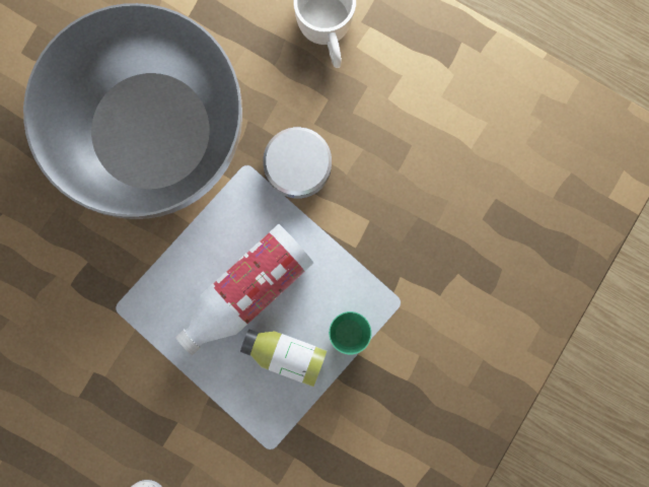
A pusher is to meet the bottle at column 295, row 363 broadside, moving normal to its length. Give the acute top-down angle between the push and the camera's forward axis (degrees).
20

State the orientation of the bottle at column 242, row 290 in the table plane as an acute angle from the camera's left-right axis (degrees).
43

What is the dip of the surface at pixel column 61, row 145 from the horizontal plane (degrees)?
60

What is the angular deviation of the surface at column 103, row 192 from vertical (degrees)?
37

